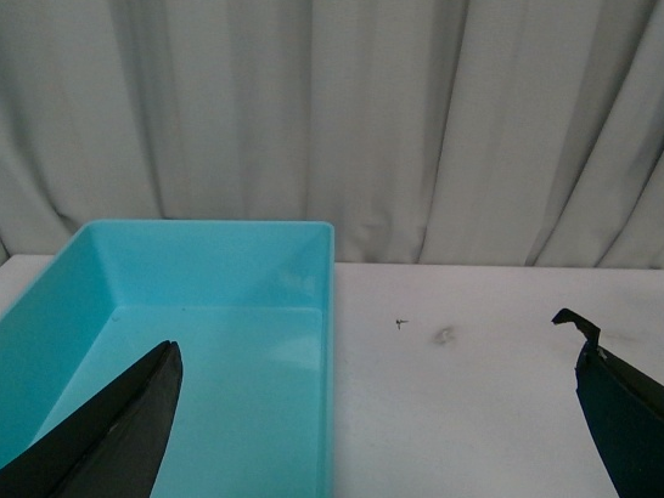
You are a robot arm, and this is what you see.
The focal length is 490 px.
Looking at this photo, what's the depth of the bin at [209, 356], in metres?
About 0.458 metres from the camera.
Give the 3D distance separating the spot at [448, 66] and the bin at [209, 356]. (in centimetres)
Best guess: 35.8 centimetres.
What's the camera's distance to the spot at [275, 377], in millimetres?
I'd estimate 439 millimetres.
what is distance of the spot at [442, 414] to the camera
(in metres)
Maybe 0.412 metres.
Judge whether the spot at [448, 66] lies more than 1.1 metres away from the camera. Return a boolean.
false
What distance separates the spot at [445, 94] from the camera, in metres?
I'd estimate 0.475 metres.
